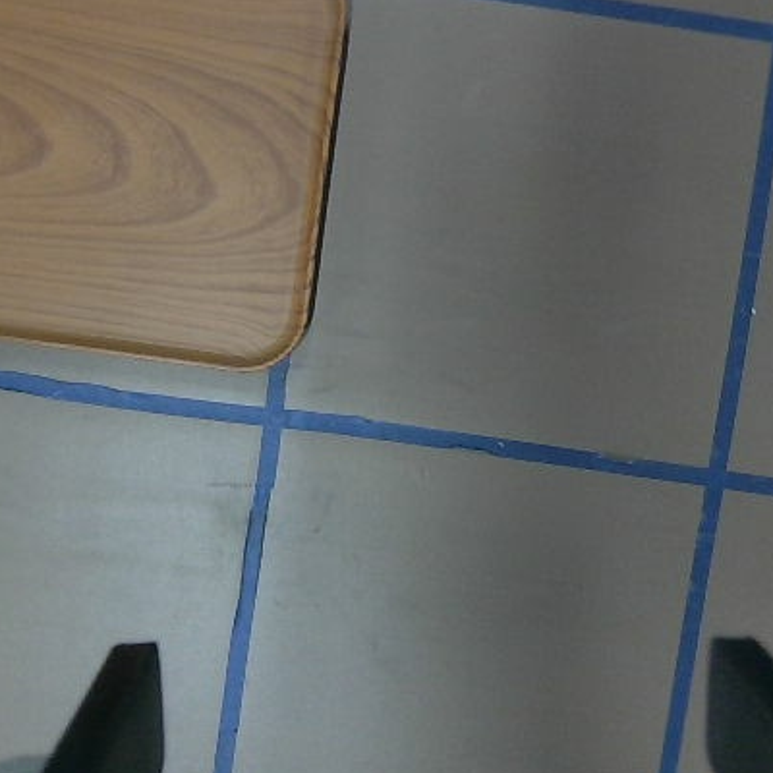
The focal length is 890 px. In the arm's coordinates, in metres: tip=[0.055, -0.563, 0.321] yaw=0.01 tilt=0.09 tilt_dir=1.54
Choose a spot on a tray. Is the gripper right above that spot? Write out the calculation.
Tray: pixel (47, 128)
Spot straight below the gripper: (380, 437)
Gap right in the picture ~ -0.175 m
Gap up in the picture ~ 0.167 m
Picture right, in the arm's axes = (cos(yaw), sin(yaw)) = (cos(0.01), sin(0.01)) = (1.000, 0.010)
Picture up, in the arm's axes = (-sin(yaw), cos(yaw)) = (-0.010, 1.000)
Move = gap right * picture right + gap up * picture up = -0.175 * (1.000, 0.010) + 0.167 * (-0.010, 1.000) = (-0.177, 0.165) m
Target = tip + move = (0.055, -0.563) + (-0.177, 0.165) = (-0.122, -0.398) m
Length of the move = sqrt((-0.177)**2 + 0.165**2) = 0.242 m
Lined up (within 0.02 m)? 0.242 >= 0.02, so no
